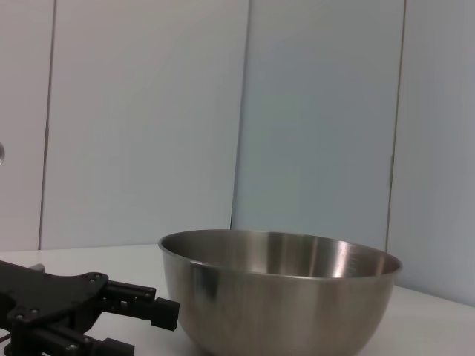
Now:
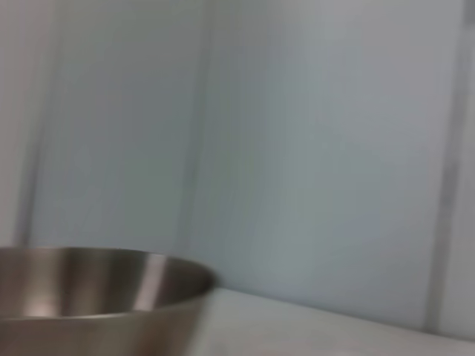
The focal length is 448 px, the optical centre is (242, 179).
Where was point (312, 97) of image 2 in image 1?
out of view
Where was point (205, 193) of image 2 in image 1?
[398, 193]
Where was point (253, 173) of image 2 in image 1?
[457, 171]
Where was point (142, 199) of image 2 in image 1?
[330, 197]
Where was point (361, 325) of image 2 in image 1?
out of view
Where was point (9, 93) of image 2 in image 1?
[209, 100]
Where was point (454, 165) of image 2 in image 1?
out of view
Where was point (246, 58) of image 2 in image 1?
[448, 44]
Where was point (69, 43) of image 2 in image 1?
[259, 50]
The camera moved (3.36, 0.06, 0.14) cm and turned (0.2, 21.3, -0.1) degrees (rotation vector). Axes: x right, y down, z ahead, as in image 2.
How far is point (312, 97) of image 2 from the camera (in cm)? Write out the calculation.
Same point in image 1: out of view, so can't triangulate
Depth by eye ~ 67.6 cm
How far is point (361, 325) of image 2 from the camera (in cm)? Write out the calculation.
Same point in image 1: out of view, so can't triangulate
Depth by eye ~ 57.9 cm
